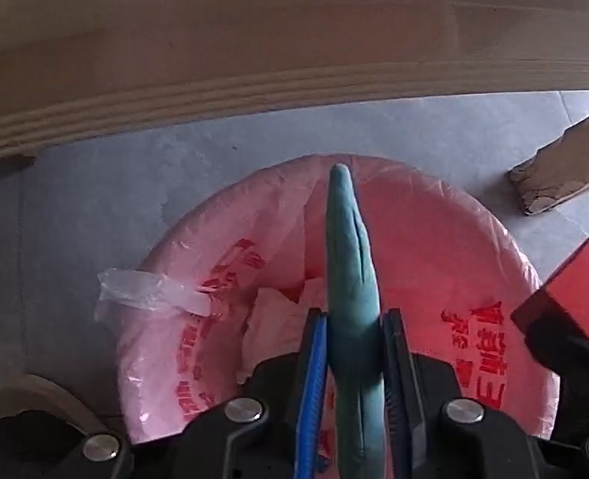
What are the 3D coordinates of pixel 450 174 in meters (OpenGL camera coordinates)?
(0.203, 0.084, -0.574)

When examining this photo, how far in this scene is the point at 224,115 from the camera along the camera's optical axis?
17.9cm

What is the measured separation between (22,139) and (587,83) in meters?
0.263

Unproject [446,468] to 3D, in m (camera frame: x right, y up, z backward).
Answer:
(0.025, -0.040, -0.069)

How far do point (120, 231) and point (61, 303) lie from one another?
11.2 cm

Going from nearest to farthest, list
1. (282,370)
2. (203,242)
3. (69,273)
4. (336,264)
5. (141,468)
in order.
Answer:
(141,468) → (282,370) → (336,264) → (203,242) → (69,273)

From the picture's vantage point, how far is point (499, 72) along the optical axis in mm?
175

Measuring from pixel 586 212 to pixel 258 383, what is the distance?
660mm

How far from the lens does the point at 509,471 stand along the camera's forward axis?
0.061 meters

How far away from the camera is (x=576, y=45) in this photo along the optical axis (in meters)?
0.136

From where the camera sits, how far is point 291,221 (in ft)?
0.984

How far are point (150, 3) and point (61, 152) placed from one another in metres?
0.516

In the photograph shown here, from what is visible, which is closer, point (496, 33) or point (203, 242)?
point (496, 33)

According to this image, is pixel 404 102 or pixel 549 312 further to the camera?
pixel 404 102

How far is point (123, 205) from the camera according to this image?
52.4cm

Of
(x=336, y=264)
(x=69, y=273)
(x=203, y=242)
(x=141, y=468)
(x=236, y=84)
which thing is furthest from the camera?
(x=69, y=273)

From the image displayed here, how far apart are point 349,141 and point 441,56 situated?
1.380 ft

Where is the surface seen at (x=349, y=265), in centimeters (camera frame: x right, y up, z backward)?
(1.4, -0.7, -11.9)

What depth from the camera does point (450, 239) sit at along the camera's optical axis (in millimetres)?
294

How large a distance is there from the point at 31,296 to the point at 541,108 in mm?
758

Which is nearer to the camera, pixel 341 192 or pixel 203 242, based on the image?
pixel 341 192

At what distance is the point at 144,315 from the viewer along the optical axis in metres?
0.236

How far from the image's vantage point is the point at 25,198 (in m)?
0.511
